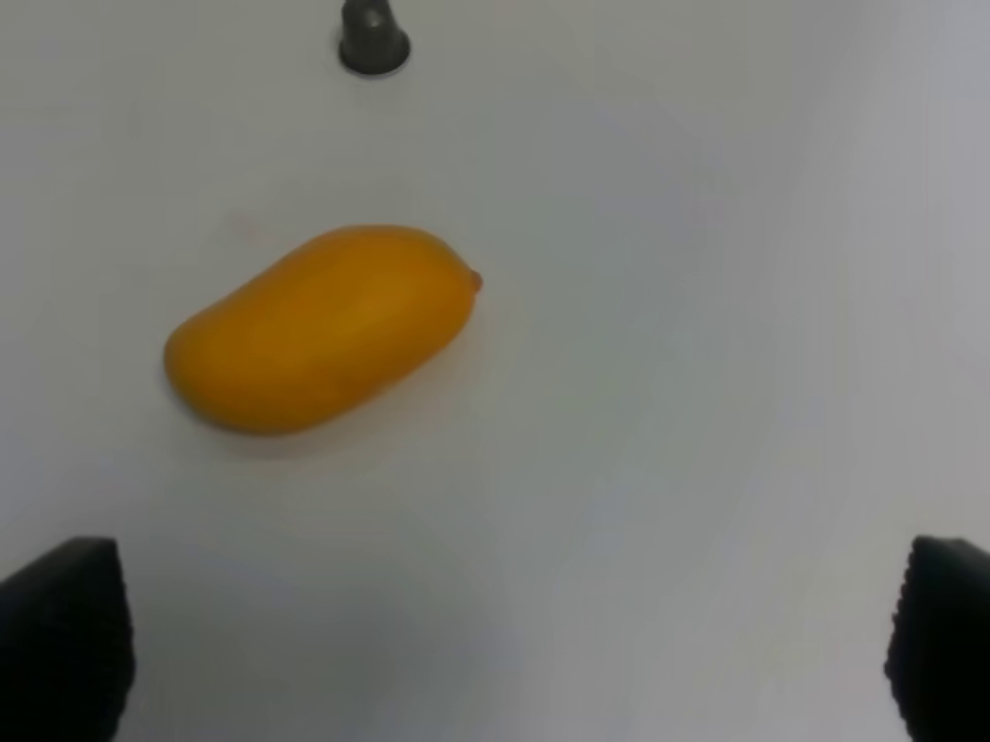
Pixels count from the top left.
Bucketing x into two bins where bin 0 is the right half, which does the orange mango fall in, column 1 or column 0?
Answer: column 1
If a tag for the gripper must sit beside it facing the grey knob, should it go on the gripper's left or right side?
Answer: left
